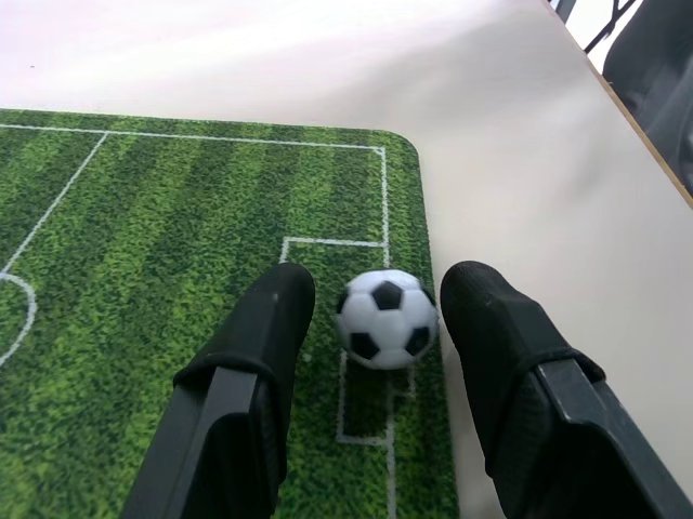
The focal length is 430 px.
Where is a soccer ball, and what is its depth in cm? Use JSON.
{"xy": [386, 308], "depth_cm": 9.3}
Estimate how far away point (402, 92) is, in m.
0.21
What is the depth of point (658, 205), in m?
0.16
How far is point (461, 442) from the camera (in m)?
0.09
